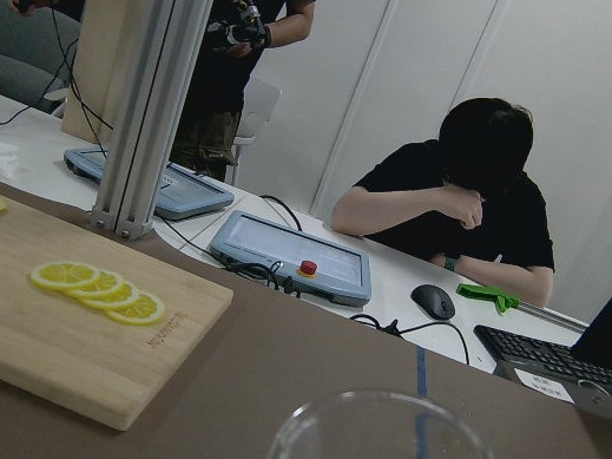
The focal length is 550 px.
[request] How far does point 607,209 lie from the point of view of this shot? Answer in metres. Tell me briefly.
[reply] I'd estimate 2.43 m.
[request] Distance of point 364,364 from the lens? Answer in metres. Tell me briefly.
[reply] Looks like 0.60 m.
[request] What's the distance to point 276,142 from the camera position? Answer in metres. Tell me briefly.
[reply] Around 2.57 m.
[request] Estimate the distance between the camera and point 89,287. Answer in metres. Tell me briefly.
[reply] 0.50 m, roughly.
[request] Compute the depth of point 103,61 in camera coordinates. Answer in metres. Tell me briefly.
[reply] It's about 1.26 m away.
[request] quick q: point 144,280 farther from cam than point 353,189?
[reply] no
[request] Measure the straight-line distance from point 364,364 to point 353,189. Answer in metres. Tell me briefly.
[reply] Looks like 0.78 m.
[request] How far is point 144,280 from point 89,287? Answer in metres. Tell me briefly.
[reply] 0.07 m
